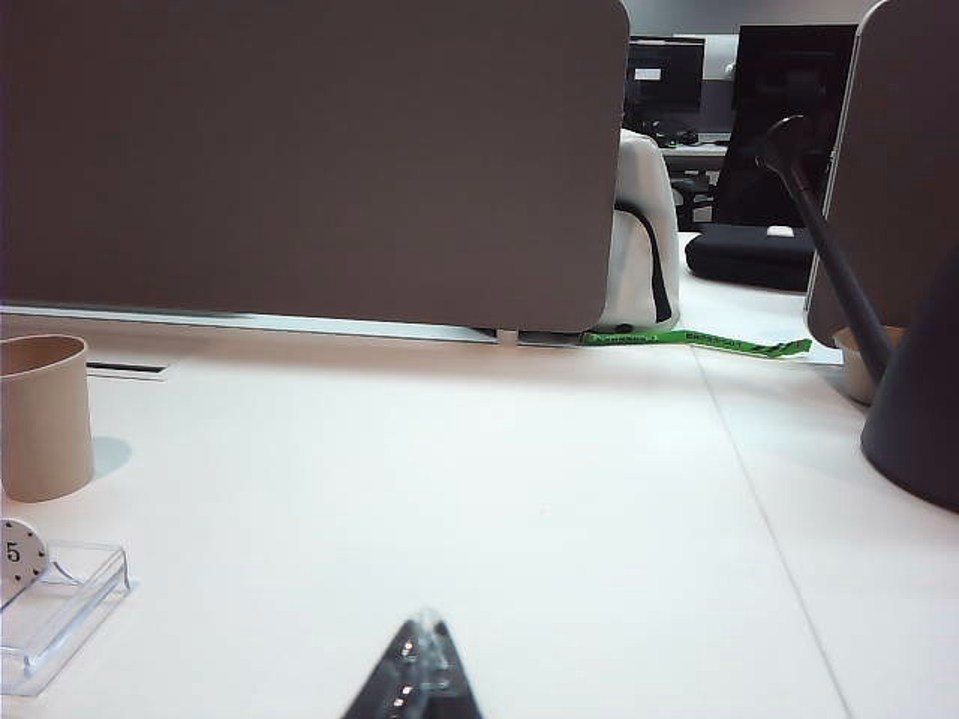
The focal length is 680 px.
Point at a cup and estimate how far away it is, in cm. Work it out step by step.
Position in the image: (45, 405)
Edges: (46, 336), (46, 499)
Size in the image = 499 - 336 = 163 px
Real size ~ 11.1 cm
Depth = focal length * real size / size in the image = 680 * 11.1 / 163 = 46.3 cm
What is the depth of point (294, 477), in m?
0.482
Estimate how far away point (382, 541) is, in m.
0.413
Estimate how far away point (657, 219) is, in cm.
74.7
